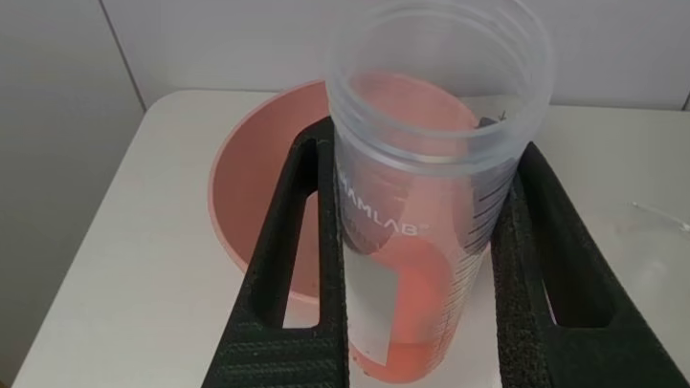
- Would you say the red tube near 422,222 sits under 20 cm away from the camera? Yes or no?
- yes
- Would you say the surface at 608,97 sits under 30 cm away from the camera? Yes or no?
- no
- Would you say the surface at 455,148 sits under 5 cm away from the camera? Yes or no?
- no
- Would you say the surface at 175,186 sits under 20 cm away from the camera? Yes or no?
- no
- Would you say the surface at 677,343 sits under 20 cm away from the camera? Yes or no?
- no
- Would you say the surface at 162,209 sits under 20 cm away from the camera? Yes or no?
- no
